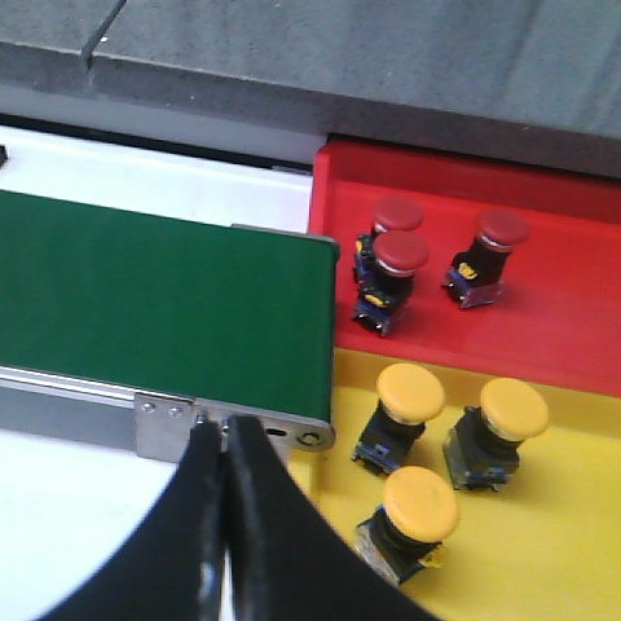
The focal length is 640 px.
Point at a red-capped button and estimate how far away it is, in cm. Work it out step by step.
Position in the image: (503, 227)
Opposite edges: (480, 215), (527, 238)
Size in pixels = sqrt((527 - 480)**2 + (238 - 215)**2) = 52 px
True size ~ 3.7 cm
Depth = focal length * true size / size in pixels = 640 * 3.7 / 52 = 45.5 cm
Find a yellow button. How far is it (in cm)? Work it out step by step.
Position in the image: (419, 503)
Opposite edges: (405, 534), (435, 474)
Size in pixels = sqrt((435 - 405)**2 + (534 - 474)**2) = 67 px
True size ~ 3.6 cm
Depth = focal length * true size / size in pixels = 640 * 3.6 / 67 = 34.4 cm
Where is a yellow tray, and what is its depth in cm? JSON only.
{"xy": [546, 546], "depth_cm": 38.3}
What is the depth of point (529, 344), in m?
0.49
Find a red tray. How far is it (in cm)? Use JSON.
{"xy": [563, 326], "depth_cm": 50.9}
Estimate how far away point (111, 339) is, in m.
0.38
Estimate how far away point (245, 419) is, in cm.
11.1
